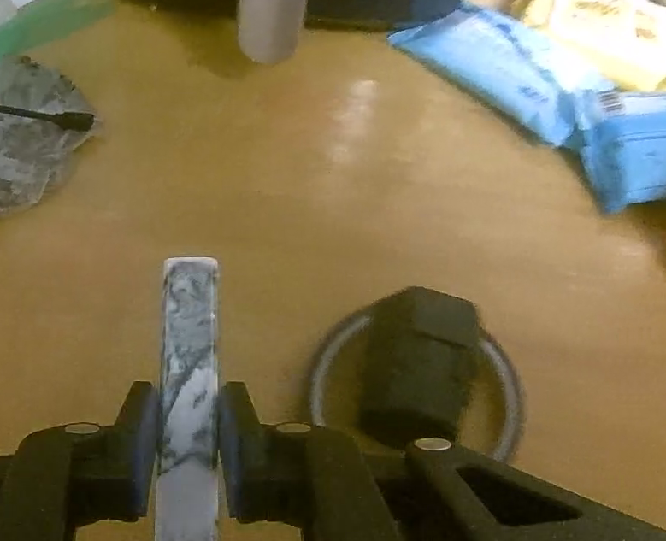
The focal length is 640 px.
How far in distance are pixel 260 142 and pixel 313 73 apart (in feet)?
0.222

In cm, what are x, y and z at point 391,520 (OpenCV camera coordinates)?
(0.8, 3.1, 7.4)

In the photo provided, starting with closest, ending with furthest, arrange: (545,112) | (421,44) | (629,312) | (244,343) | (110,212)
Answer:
(244,343)
(110,212)
(629,312)
(545,112)
(421,44)

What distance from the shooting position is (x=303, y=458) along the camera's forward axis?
0.328 ft

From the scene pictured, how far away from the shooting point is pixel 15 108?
26.6 cm

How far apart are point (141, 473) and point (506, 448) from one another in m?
0.167

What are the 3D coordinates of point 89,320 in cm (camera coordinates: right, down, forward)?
(-9.6, 2.0, 23.8)

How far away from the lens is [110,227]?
26.5cm

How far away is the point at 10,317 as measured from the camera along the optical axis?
23.1 cm

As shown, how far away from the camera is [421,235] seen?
0.295 m

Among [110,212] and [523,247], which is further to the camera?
[523,247]

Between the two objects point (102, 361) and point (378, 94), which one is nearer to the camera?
point (102, 361)

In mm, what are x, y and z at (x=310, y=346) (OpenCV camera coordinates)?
(-8, 30, 251)

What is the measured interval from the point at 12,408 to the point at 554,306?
23.7 centimetres

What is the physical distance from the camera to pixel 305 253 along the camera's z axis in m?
0.277

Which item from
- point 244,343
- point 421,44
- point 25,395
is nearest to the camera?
point 25,395

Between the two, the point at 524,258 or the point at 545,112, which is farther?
the point at 545,112

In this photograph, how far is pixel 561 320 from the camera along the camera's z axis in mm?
282

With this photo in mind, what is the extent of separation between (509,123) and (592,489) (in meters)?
0.209

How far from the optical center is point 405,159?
0.322 meters

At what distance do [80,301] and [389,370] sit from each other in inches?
4.95

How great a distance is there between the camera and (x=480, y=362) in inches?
10.12

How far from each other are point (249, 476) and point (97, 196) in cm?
21.0
